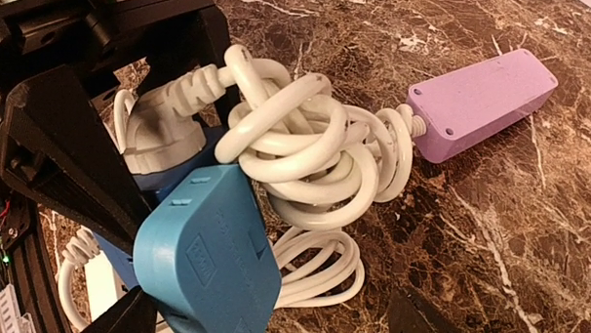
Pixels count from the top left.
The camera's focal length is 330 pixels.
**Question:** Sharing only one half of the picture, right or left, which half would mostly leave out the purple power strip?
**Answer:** Left

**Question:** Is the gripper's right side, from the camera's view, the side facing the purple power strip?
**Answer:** Yes

